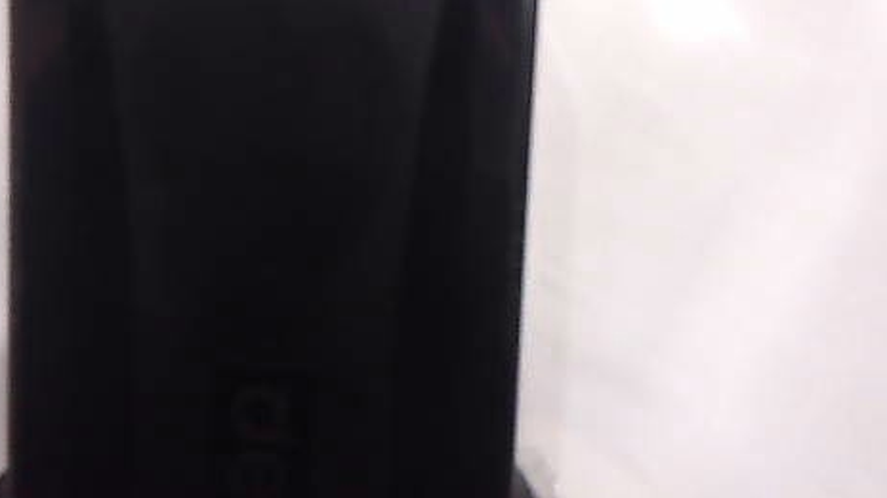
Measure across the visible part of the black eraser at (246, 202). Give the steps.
True size ≈ 4.9 cm
Edge pixels: (12, 197), (523, 208)
Apparent size = √((523 - 12)² + (208 - 197)²) = 511 px
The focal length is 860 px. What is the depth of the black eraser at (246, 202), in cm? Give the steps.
Distance from the camera = focal length × true size / apparent size = 860 × 4.9 / 511 = 8.2 cm
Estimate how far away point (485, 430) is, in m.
0.090
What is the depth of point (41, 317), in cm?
8.3
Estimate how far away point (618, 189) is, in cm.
11.6
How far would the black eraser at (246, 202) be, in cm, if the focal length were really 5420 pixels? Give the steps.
Distance from the camera = focal length × true size / apparent size = 5420 × 4.9 / 511 = 52.0 cm
